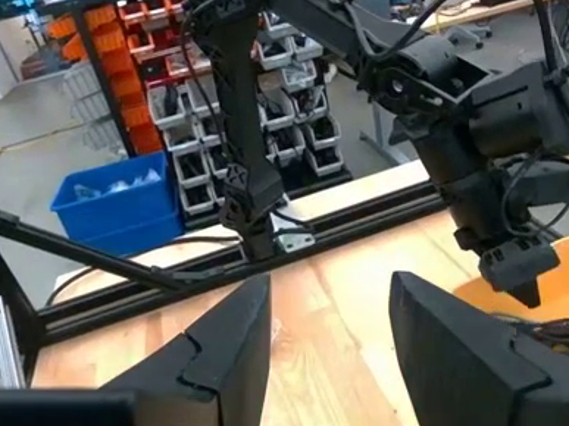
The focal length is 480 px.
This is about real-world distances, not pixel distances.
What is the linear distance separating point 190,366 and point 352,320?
575 millimetres

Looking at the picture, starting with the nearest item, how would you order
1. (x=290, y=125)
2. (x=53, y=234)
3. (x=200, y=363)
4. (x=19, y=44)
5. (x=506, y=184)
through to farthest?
(x=200, y=363)
(x=506, y=184)
(x=53, y=234)
(x=290, y=125)
(x=19, y=44)

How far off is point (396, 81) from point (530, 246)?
17.5cm

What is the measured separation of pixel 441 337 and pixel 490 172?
1.236 feet

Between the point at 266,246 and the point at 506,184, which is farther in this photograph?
the point at 266,246

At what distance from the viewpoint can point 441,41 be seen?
0.419 meters

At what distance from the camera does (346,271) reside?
0.707m

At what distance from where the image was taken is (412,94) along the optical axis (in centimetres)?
39.6

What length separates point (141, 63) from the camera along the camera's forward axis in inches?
94.36

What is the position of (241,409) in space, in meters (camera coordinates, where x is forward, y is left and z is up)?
(0.070, 0.006, -0.029)

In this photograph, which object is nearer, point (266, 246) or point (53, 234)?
point (53, 234)

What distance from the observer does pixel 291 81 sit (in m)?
2.309

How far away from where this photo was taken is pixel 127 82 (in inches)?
99.29

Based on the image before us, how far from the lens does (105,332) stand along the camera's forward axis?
0.702 metres

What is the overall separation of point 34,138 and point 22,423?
17.815ft

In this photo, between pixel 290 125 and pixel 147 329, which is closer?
pixel 147 329

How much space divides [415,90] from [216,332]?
1.183 feet

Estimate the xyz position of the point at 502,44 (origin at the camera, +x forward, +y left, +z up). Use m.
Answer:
(4.347, -2.006, 1.552)

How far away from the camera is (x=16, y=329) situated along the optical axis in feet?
2.192

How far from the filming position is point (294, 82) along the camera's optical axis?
231.0 centimetres

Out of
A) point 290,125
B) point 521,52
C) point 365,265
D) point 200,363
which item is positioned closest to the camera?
point 200,363

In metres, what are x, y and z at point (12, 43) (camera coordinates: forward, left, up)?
(5.253, 3.047, 1.903)

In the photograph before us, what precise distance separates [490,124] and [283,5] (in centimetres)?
22.7
